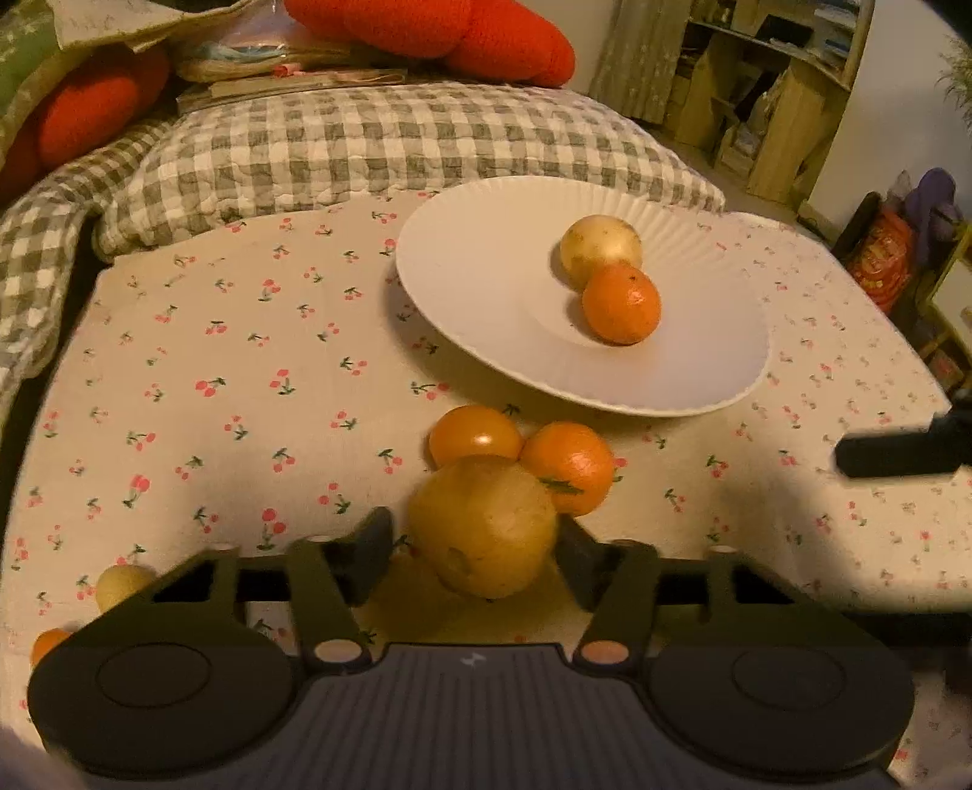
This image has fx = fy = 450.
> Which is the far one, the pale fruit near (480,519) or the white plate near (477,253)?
The white plate.
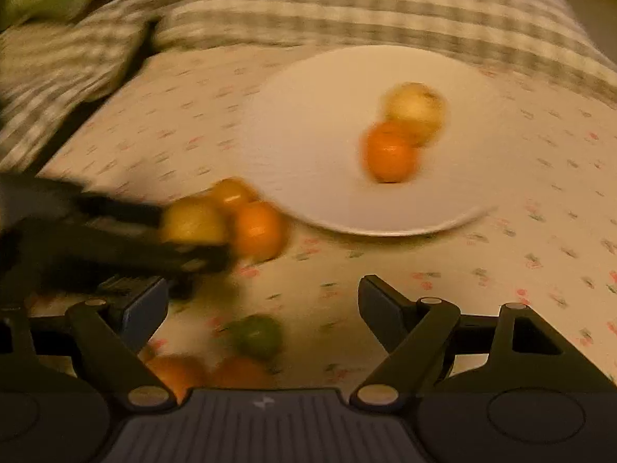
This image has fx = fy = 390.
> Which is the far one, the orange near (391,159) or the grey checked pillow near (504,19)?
The grey checked pillow.
